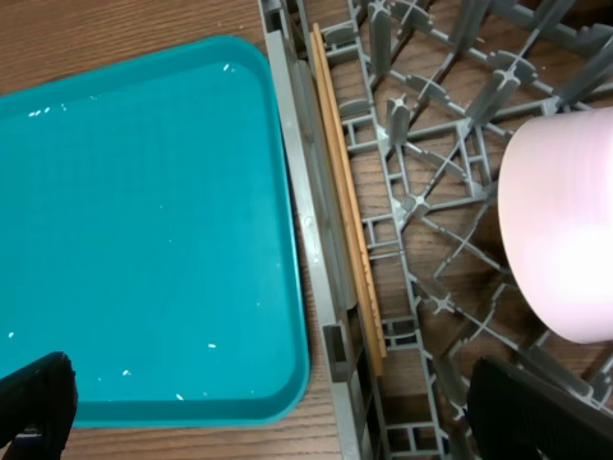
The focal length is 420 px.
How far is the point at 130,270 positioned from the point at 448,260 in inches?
10.05

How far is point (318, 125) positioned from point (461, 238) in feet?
0.400

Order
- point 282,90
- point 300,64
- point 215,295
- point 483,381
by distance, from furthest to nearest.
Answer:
point 215,295 → point 300,64 → point 282,90 → point 483,381

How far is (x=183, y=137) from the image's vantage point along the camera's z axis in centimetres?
34.2

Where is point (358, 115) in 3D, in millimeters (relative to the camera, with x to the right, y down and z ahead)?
(38, -85, 312)

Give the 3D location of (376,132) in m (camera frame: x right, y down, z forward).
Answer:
(0.048, -0.069, 0.298)

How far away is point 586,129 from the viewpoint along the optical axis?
0.191 meters

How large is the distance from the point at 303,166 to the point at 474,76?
0.164 metres

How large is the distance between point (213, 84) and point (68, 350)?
269 millimetres

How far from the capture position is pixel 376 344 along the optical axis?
0.280 m

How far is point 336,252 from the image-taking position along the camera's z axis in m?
0.247

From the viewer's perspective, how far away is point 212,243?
0.334m

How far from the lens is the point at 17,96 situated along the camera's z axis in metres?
0.363

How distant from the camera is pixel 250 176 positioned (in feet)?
1.081

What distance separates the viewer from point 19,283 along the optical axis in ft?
1.210

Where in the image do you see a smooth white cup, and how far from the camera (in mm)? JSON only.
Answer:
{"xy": [594, 224], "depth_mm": 180}

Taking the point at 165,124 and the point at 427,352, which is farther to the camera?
the point at 165,124

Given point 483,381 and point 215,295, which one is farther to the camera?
point 215,295
